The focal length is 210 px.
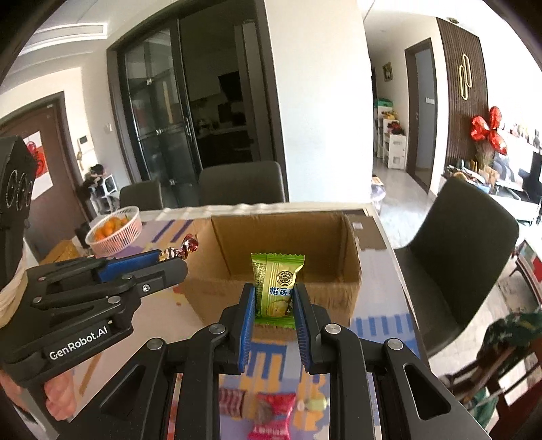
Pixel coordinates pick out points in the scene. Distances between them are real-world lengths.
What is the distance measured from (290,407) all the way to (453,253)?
2.104 ft

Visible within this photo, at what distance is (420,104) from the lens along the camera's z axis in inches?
85.99

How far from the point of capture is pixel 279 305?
0.109 metres

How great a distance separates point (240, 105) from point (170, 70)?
28.74 inches

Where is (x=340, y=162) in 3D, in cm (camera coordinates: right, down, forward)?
(44.0, -46.8, 128.9)

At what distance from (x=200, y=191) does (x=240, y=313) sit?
85.1 centimetres

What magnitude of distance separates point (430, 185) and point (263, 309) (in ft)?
9.350

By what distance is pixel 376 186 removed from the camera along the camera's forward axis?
183.7cm

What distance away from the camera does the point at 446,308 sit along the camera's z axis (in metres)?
0.484

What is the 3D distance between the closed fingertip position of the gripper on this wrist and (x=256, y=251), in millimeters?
254

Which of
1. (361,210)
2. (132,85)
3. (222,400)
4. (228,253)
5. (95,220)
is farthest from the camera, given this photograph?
(132,85)

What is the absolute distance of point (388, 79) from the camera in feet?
8.797

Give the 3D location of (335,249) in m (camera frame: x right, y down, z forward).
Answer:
(0.107, 0.028, 0.351)

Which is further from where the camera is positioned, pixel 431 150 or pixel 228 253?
pixel 431 150

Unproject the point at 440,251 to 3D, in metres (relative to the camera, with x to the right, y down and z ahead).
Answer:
(0.569, 0.062, 0.548)

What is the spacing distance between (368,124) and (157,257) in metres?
1.370

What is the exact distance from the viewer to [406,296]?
32.7cm

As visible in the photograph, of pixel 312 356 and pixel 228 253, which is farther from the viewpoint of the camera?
pixel 228 253

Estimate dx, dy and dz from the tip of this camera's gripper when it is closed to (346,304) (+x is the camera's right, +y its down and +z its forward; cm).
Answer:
(8.1, 4.4, 8.8)

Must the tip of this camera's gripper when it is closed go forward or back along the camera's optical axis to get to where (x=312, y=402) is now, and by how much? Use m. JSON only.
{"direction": "forward", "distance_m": 0.077}

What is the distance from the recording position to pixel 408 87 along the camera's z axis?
6.869 ft

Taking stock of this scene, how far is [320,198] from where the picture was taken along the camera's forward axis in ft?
4.808

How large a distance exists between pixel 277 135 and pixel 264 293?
1.326 meters

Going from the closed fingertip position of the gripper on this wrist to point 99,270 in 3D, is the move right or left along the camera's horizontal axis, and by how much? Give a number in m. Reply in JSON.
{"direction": "left", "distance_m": 0.125}

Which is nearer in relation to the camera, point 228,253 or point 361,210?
point 228,253

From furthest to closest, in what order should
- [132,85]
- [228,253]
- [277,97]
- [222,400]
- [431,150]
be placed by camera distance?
[431,150] → [132,85] → [277,97] → [228,253] → [222,400]

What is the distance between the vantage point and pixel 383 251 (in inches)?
17.50
